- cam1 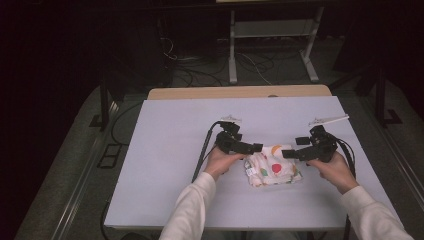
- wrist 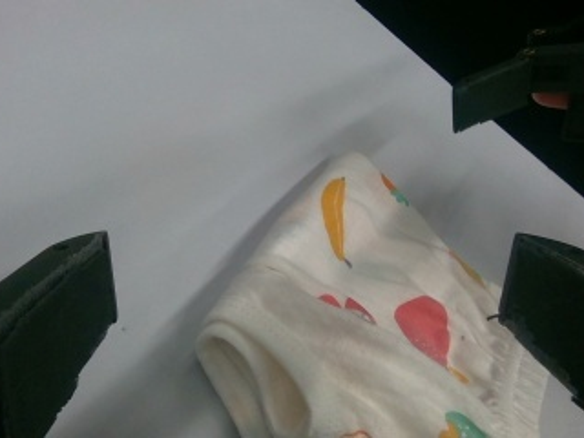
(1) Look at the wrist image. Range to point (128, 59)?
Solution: 0.214 m
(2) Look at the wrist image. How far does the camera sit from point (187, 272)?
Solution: 0.161 m
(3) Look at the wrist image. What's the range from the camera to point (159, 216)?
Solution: 0.169 m
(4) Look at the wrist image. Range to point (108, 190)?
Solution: 0.164 m
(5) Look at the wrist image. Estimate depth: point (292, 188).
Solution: 0.215 m
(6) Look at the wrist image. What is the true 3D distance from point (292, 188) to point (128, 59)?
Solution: 0.116 m
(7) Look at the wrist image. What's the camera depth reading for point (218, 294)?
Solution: 0.162 m
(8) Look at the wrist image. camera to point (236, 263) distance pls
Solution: 0.174 m
